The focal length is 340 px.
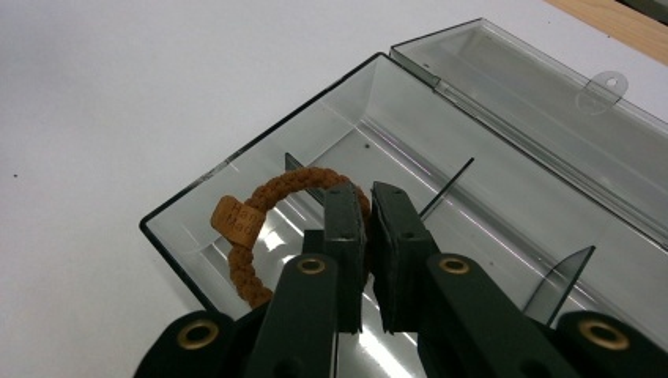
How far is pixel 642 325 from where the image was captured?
137 mm

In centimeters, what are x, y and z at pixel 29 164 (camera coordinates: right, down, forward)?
(-14.9, -1.2, 16.7)

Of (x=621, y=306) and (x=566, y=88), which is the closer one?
(x=621, y=306)

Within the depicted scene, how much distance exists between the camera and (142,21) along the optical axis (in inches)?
8.72

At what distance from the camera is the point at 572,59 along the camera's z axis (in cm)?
22.8

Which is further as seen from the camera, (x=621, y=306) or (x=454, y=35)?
(x=454, y=35)

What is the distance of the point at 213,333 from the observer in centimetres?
5.7

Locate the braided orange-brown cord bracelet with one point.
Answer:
(256, 226)

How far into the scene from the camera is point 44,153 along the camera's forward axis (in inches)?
6.70

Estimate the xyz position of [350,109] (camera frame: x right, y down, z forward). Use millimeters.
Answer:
(9, -39, 168)

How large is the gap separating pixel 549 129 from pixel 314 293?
0.632 ft

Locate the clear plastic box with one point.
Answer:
(440, 148)

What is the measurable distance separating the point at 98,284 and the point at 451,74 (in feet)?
0.712

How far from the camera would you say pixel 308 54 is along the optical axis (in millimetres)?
215

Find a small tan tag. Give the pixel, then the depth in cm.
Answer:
(237, 218), 9.6 cm

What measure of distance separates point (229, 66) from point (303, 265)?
171 mm

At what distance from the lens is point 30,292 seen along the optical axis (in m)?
0.139

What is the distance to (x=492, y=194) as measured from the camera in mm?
158

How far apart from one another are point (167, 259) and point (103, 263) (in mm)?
66

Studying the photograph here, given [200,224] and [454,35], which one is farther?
[454,35]
